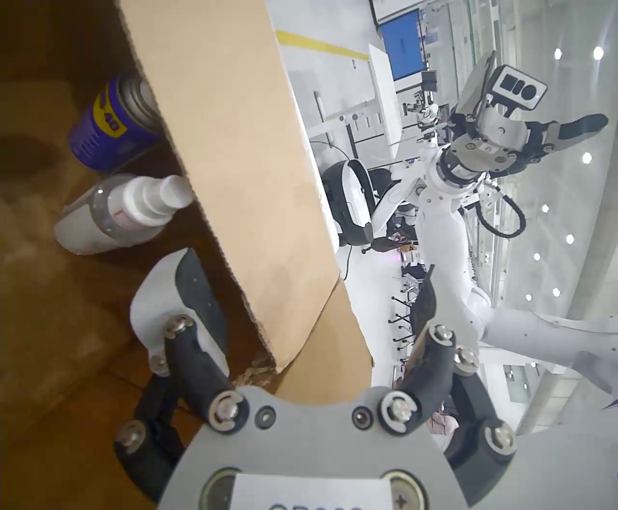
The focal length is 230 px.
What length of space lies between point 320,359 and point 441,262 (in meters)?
0.36

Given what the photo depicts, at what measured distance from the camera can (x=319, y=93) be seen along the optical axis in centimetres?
208.7

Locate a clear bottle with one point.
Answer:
[113,218]

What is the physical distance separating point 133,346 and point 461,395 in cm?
23.9

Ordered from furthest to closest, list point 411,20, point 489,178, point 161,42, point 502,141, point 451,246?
point 411,20 > point 451,246 > point 489,178 > point 502,141 > point 161,42

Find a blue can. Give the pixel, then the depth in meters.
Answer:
(113, 120), 0.132 meters

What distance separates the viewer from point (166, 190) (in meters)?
0.11

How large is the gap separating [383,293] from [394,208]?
203.7 cm

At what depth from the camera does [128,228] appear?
0.12 meters

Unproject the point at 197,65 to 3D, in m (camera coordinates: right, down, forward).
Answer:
(-0.050, -0.081, 0.093)

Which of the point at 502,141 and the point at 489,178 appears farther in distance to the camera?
the point at 489,178

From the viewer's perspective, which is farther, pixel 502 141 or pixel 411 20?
pixel 411 20

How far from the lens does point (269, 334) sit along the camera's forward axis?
12.4 cm

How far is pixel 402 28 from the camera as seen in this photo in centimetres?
457.2

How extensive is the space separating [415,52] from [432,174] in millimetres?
6482

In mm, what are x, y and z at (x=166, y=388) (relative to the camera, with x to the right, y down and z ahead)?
(-51, 46, 76)

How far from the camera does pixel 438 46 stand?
4.75 m

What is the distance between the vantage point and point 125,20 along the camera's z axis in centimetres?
6.7

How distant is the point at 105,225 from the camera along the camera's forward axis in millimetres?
120
